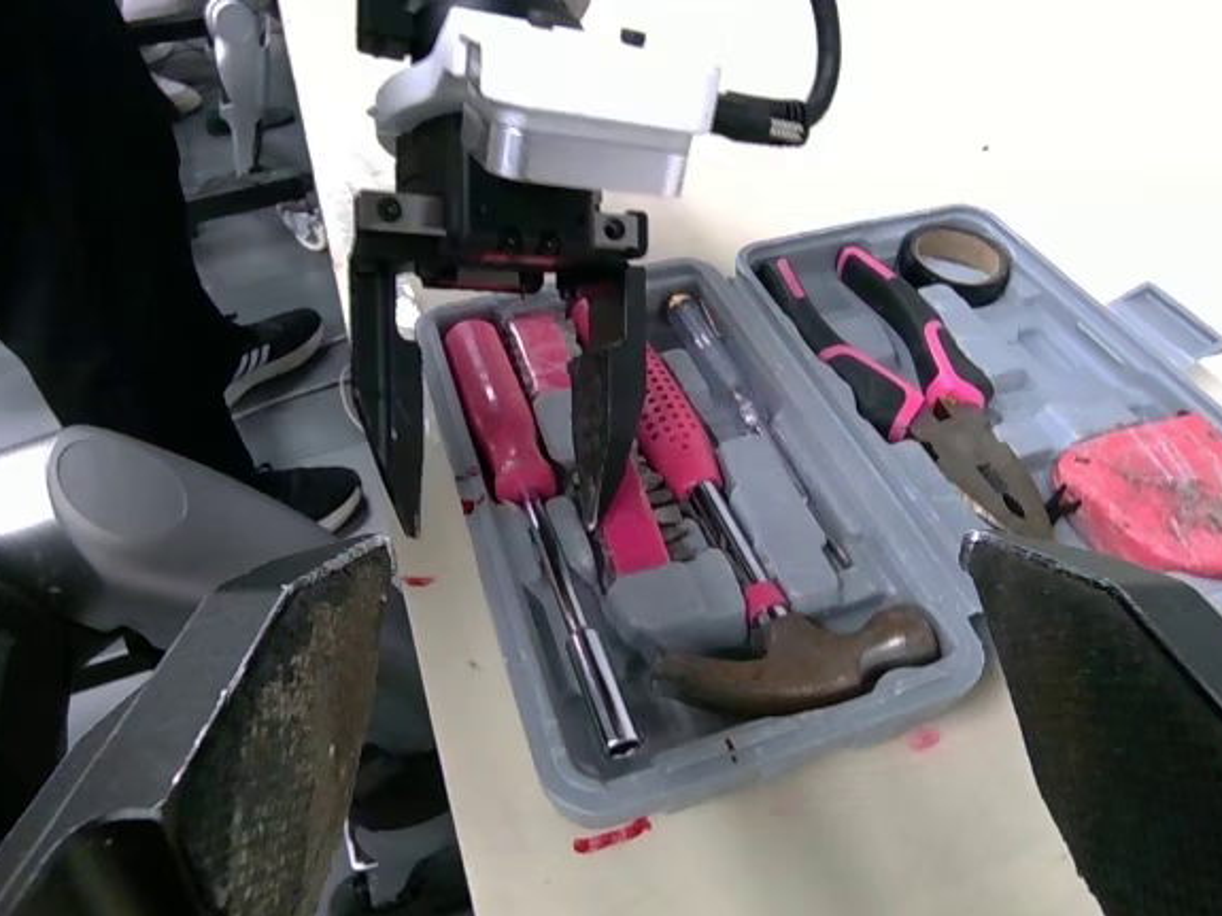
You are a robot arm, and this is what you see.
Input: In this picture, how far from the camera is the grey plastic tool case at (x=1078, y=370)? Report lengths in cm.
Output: Depth: 29.8 cm.
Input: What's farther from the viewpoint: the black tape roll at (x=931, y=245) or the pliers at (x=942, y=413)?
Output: Farther: the black tape roll
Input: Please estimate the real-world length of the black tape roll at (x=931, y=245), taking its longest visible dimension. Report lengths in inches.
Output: Looks like 1.7 in.
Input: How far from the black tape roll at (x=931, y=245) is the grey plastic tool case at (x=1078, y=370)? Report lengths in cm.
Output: ~8.2 cm
